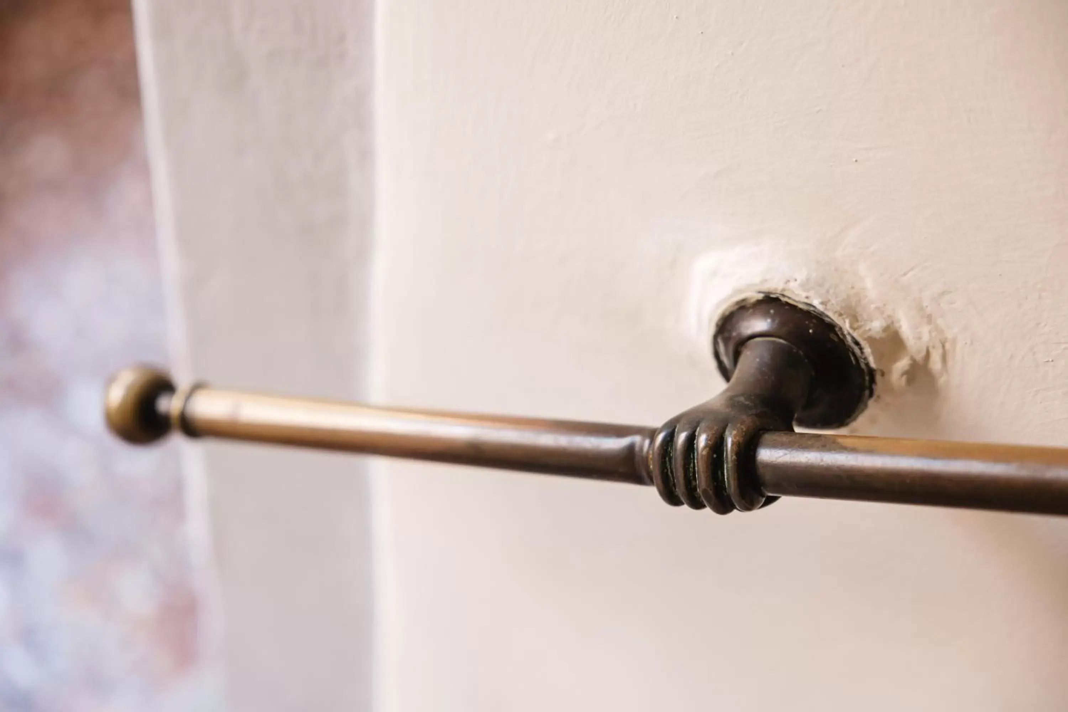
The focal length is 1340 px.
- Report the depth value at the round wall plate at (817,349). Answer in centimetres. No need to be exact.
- 49 cm.
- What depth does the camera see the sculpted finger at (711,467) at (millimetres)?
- 443 mm.
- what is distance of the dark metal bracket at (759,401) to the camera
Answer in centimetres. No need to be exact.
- 46 cm.
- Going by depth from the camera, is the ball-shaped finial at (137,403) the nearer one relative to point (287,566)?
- Yes.
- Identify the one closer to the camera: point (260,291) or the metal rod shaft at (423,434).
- The metal rod shaft at (423,434).
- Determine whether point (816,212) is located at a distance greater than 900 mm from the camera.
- No.
